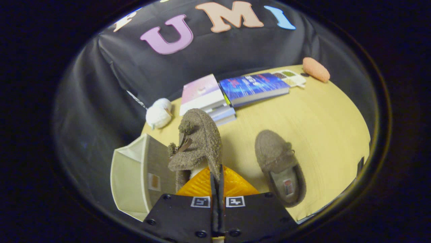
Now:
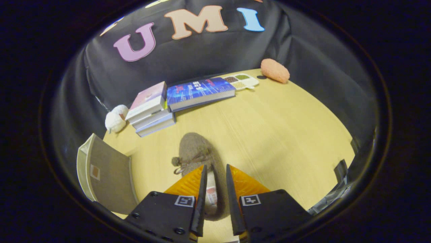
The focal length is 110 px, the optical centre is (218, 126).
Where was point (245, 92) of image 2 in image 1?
[296, 90]
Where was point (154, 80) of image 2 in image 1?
[195, 73]
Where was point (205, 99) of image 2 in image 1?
[265, 95]
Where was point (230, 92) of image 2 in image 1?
[286, 89]
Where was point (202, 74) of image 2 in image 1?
[243, 68]
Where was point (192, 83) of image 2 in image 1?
[246, 78]
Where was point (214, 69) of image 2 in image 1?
[255, 64]
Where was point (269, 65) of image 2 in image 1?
[311, 64]
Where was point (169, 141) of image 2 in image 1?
[234, 138]
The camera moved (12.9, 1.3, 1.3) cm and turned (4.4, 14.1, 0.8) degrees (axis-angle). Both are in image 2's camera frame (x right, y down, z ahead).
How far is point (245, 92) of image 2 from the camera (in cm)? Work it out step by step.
Match in image 1: (296, 90)
Lens distortion: too large to triangulate
Depth ≈ 46.9 cm
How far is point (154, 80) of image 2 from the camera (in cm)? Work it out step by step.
Match in image 1: (195, 73)
Lens distortion: too large to triangulate
Depth ≈ 62.8 cm
